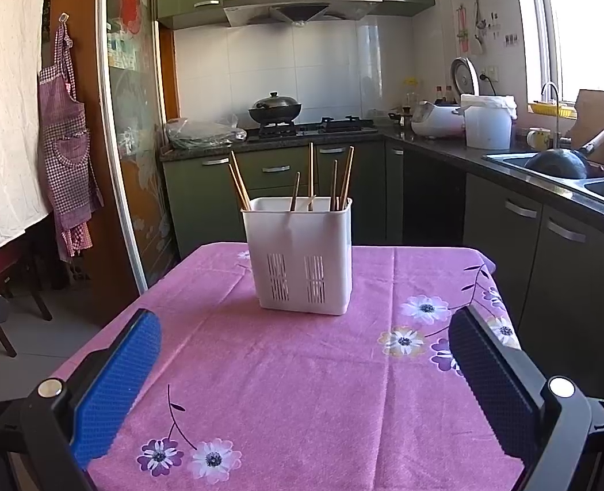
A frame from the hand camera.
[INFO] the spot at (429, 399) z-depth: 0.34 metres
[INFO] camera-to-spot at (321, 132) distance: 2.01 metres
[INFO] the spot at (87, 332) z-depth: 1.64 metres
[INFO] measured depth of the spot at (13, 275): 1.49 metres
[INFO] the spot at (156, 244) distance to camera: 1.77 metres
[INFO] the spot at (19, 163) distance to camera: 1.00 metres
